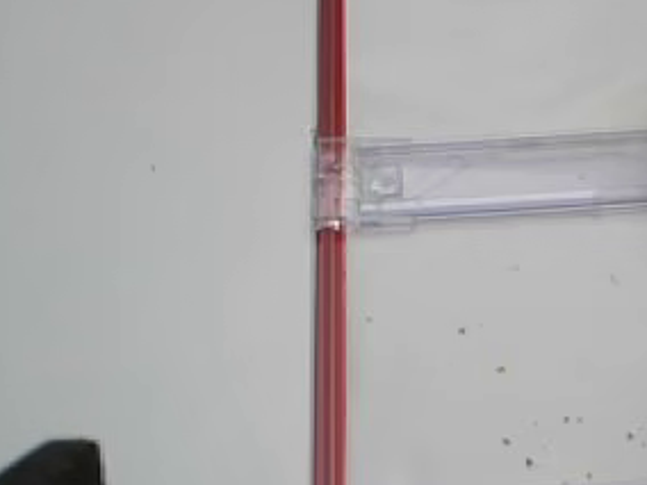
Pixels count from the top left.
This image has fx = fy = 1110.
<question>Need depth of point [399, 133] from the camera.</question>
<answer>41.7 cm</answer>
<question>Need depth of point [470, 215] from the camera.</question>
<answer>39.2 cm</answer>
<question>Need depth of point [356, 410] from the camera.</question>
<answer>35.5 cm</answer>
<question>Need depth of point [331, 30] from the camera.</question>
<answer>44.9 cm</answer>
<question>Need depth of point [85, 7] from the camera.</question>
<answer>46.7 cm</answer>
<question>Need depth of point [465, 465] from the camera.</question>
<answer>34.1 cm</answer>
